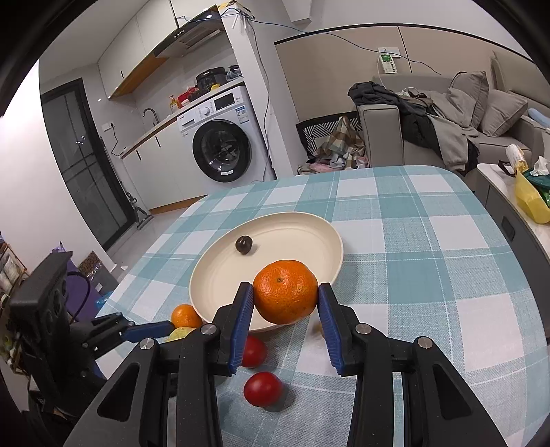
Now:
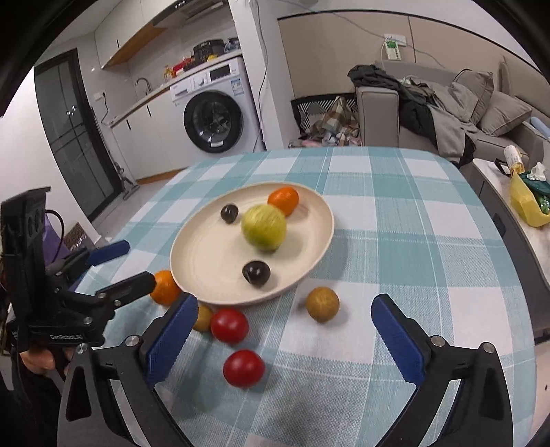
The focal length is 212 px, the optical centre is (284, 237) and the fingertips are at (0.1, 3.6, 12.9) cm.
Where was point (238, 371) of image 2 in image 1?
[257, 392]
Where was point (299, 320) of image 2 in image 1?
[314, 343]
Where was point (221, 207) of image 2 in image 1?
[235, 239]
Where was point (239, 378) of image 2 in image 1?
[259, 398]
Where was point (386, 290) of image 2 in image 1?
[396, 309]
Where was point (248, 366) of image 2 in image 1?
[267, 386]
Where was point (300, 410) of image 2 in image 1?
[317, 425]
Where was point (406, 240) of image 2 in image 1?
[414, 258]
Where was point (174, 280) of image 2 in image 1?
[195, 310]
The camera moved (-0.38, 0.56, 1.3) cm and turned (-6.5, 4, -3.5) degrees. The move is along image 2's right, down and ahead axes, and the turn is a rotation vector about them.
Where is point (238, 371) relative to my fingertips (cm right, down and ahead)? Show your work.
Match in image 1: (257, 392)
Lens distortion: too large to triangulate
Estimated depth ≈ 12.3 cm
Right of the camera ≈ -3.2 cm
Down from the camera ≈ 9.3 cm
From the fingertips = (right, down, depth) - fingertips = (-3.2, 9.3, 12.3) - (0.1, 3.6, 12.9) = (-3.3, 5.7, -0.6) cm
Between the fingers? no
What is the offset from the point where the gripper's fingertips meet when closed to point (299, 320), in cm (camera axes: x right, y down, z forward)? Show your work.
Match in image 1: (314, 343)
Lens distortion: too large to triangulate
Estimated depth ≈ 16.9 cm
Right of the camera ≈ 1.3 cm
Down from the camera ≈ 7.0 cm
From the fingertips = (right, down, depth) - fingertips = (1.3, 7.0, 16.9) - (0.1, 3.6, 12.9) = (1.2, 3.4, 4.0) cm
Between the fingers? no
